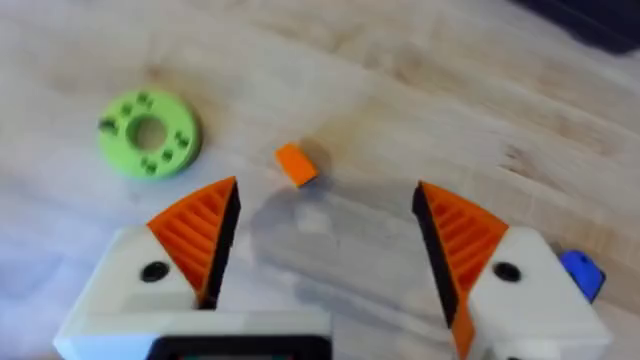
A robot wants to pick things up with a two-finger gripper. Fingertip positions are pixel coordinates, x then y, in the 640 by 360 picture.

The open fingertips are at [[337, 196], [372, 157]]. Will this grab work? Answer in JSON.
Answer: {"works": false, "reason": "misses"}

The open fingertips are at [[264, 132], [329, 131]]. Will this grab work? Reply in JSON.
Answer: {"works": false, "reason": "misses"}

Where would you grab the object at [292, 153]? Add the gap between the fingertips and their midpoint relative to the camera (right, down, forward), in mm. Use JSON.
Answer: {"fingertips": [[273, 178], [314, 150]], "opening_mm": 42, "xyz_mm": [-26, -9, 310]}

